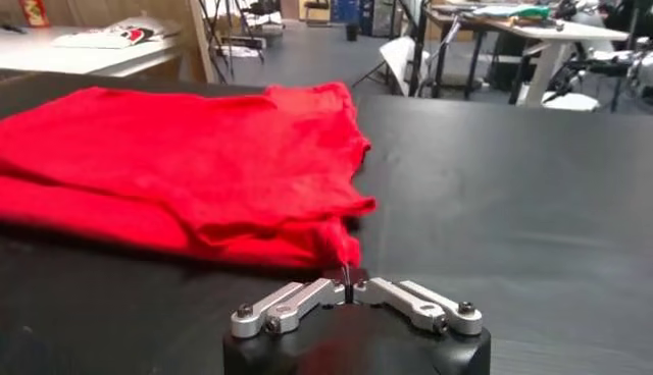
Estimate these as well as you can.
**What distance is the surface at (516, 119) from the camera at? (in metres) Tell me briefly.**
I'd say 0.497 m.

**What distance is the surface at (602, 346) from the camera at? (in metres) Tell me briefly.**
I'd say 0.202 m.

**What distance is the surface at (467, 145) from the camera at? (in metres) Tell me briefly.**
I'd say 0.426 m.

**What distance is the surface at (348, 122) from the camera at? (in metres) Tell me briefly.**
I'd say 0.429 m.

